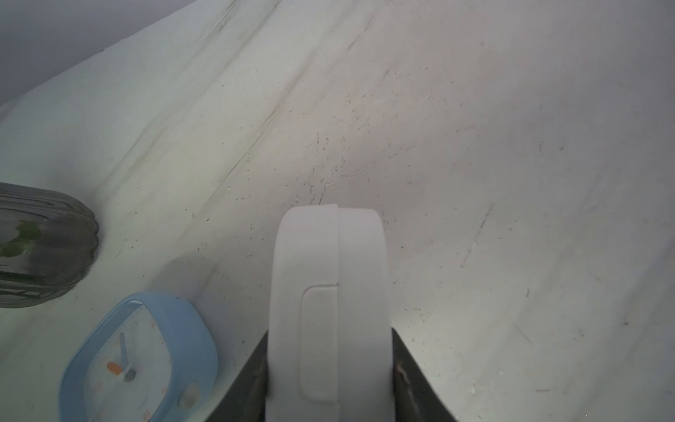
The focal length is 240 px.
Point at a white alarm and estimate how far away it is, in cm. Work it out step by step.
Location: (328, 274)
Endpoints: (269, 313), (390, 313)
Apparent span = 390 - 269 = 121 px
Real span ≈ 3.8 cm
Distance = focal length · real span / apparent span = 240 · 3.8 / 121 = 7.5 cm
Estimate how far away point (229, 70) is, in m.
0.277
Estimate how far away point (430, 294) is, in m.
0.177
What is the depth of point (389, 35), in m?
0.249
